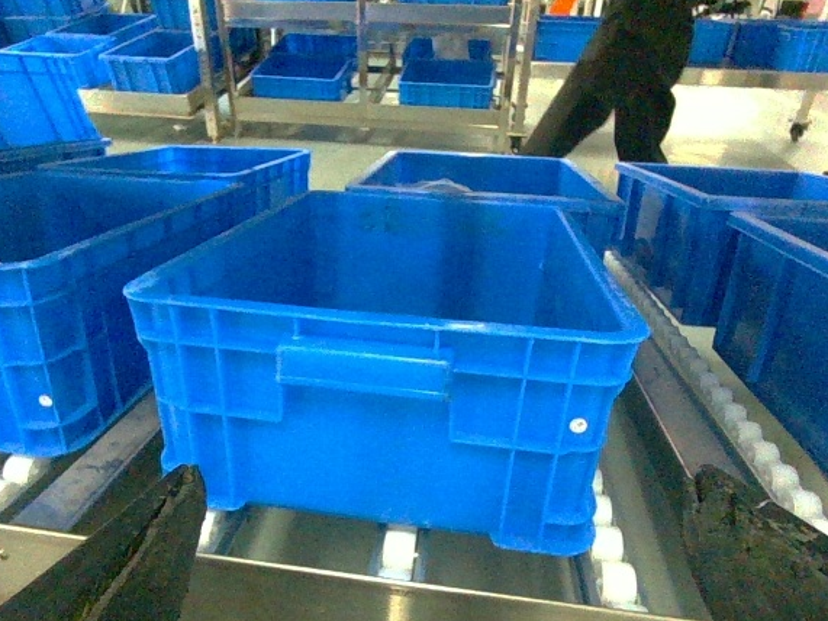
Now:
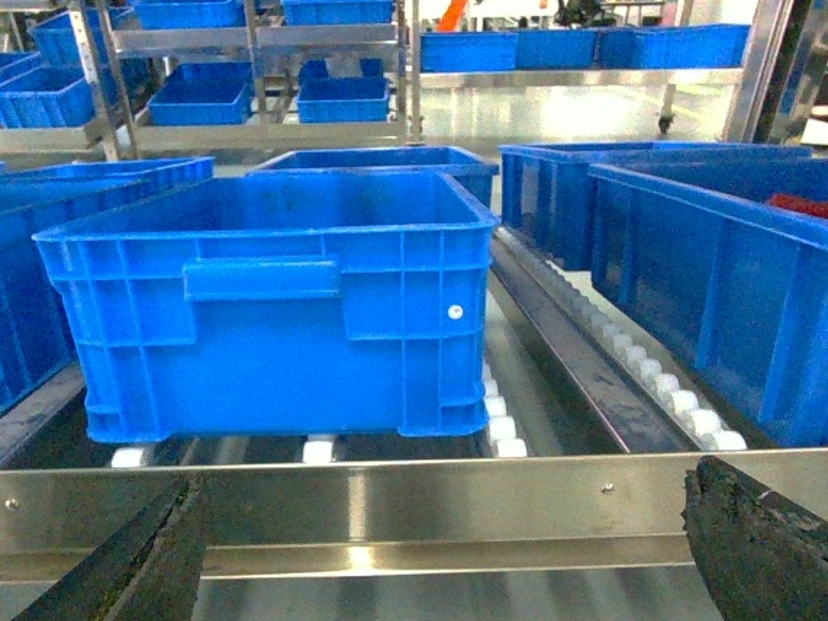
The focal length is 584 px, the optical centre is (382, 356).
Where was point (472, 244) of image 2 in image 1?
[610, 359]
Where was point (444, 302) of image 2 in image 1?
[567, 415]
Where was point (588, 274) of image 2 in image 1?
[710, 333]
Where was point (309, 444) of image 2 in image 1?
[391, 533]
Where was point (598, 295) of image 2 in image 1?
[719, 359]
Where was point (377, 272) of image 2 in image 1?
[496, 377]
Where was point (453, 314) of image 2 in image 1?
[575, 427]
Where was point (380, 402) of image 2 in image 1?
[475, 505]
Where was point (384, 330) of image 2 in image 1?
[493, 435]
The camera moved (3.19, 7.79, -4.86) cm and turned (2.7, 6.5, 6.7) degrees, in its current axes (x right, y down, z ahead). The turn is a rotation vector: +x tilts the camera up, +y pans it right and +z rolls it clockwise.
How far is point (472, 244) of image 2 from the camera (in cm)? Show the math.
Same point in image 1: (610, 359)
Lens distortion: small
Without the rotation = (610, 359) rotated by (-2.7, -6.5, -6.7) degrees = (537, 364)
Disparity in y = 364 - 244 = 120 px
Pixels from centre = 364 - 356 = 8 px
Depth = (focal length × move down - pixels from centre × move ahead) / disparity = (584 × 7.79 - 8 × (-4.86)) / 120 = (4549.36 - (-38.88)) / 120 = 4588.24 / 120 = 38.2 cm
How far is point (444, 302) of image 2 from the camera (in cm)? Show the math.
Same point in image 1: (567, 415)
Lens distortion: small
Without the rotation = (567, 415) rotated by (-2.7, -6.5, -6.7) degrees = (504, 423)
Disparity in y = 423 - 302 = 121 px
Pixels from centre = 423 - 356 = 67 px
Depth = (focal length × move down - pixels from centre × move ahead) / disparity = (584 × 7.79 - 67 × (-4.86)) / 121 = (4549.36 - (-325.62)) / 121 = 4874.98 / 121 = 40.3 cm
